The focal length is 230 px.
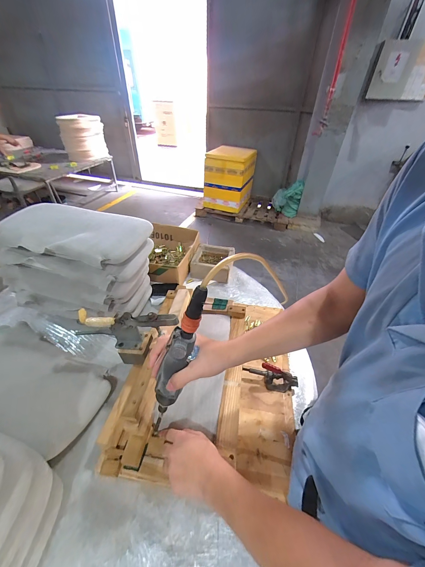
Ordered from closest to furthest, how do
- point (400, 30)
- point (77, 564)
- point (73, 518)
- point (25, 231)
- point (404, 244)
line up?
1. point (404, 244)
2. point (77, 564)
3. point (73, 518)
4. point (25, 231)
5. point (400, 30)

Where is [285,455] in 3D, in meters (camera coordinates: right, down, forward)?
(0.161, 0.379, 0.513)

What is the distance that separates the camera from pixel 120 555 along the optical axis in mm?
412

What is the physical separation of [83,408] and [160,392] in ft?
0.860

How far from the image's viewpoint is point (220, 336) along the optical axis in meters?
0.699

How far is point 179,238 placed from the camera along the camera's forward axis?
3.629 feet

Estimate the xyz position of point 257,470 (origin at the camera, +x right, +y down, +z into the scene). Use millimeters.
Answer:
(94, 394, 490)

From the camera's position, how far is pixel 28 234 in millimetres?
649

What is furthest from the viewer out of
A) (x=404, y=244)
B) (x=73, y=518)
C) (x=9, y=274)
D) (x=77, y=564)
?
(x=9, y=274)

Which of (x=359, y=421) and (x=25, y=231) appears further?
(x=25, y=231)

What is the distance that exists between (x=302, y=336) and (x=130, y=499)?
471 millimetres

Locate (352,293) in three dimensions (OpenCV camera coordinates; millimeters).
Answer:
(241, 17, 402)

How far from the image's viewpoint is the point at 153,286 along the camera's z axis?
3.061 feet

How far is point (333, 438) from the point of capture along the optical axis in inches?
13.39

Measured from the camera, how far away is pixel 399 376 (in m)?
0.212

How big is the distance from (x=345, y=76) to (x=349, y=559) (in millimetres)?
2626

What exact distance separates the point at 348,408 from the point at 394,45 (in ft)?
9.113

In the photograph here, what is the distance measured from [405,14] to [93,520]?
3139 millimetres

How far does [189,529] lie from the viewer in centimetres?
44.1

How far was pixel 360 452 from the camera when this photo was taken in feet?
0.880

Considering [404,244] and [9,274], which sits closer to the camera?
[404,244]

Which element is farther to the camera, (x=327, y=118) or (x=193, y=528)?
(x=327, y=118)

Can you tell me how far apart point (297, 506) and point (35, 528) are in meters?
0.429
